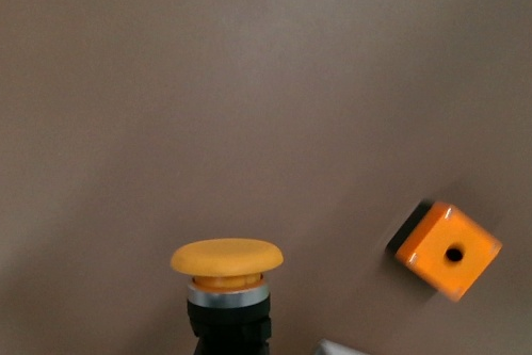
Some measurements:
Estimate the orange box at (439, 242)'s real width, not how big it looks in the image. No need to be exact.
Somewhere near 10 centimeters.

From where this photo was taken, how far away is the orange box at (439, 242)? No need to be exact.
43 centimeters from the camera.

